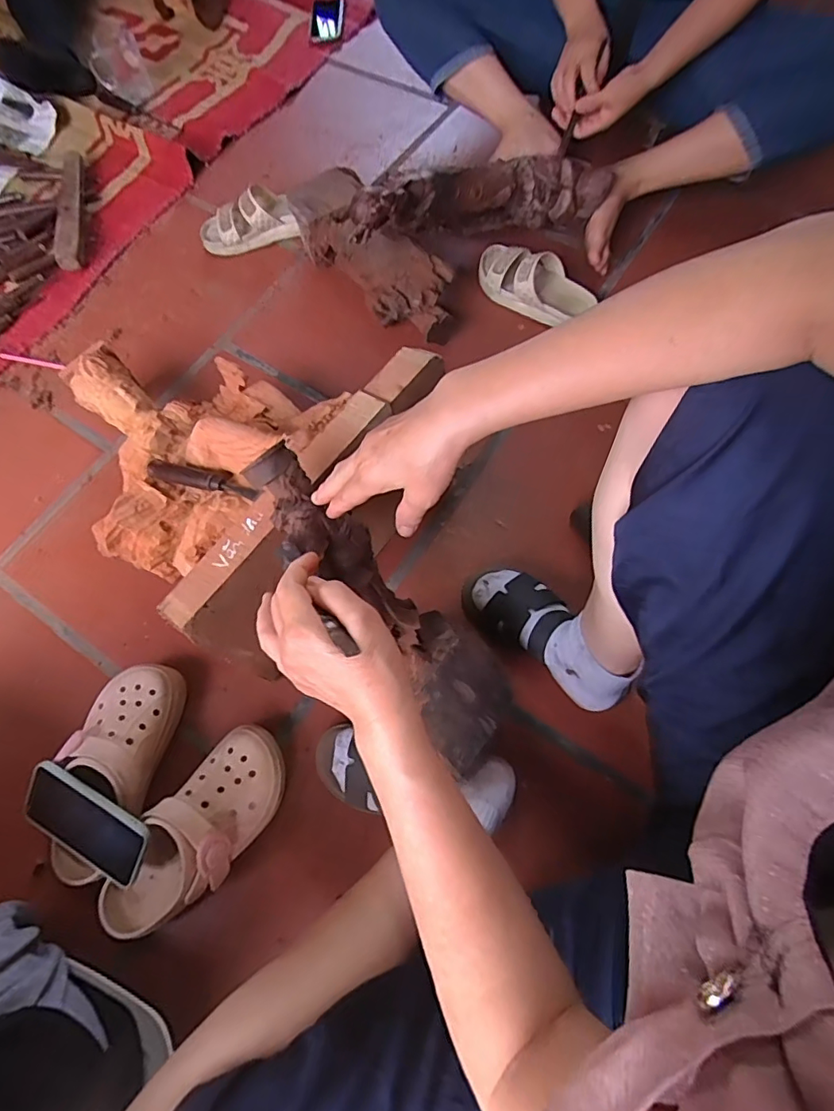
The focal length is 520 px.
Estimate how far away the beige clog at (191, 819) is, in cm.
58.4
